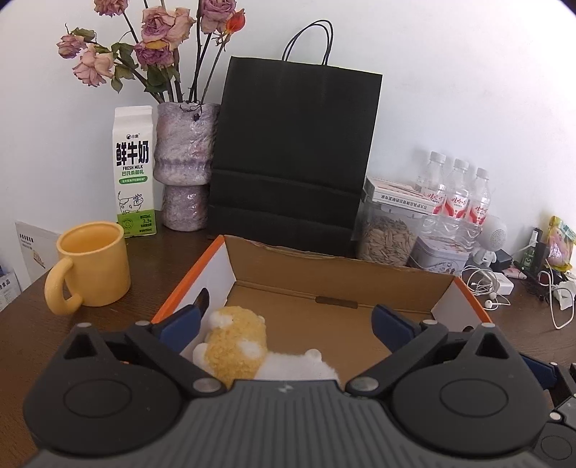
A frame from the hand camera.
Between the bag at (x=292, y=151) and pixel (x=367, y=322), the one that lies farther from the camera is the bag at (x=292, y=151).
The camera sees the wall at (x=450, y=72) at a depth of 40.3 centimeters.
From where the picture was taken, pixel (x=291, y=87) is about 37.5 centimeters away.
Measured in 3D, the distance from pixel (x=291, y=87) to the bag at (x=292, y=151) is 10.6 centimeters.
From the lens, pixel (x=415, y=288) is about 33.0 centimeters away.
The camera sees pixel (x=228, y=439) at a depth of 4.1 centimeters.
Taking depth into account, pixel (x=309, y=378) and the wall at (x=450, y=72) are 60.2 centimeters apart.
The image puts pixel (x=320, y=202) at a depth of 43.4 centimeters.
